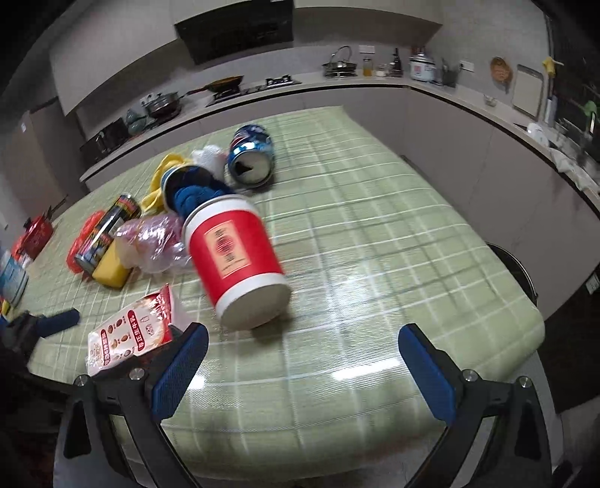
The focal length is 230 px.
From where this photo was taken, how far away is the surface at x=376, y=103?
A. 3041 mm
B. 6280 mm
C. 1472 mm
C
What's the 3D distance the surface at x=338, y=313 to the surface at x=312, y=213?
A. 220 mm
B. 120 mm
B
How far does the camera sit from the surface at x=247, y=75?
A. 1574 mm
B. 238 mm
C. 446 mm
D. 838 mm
A
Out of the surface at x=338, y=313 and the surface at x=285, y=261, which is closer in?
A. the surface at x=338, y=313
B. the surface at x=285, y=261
A
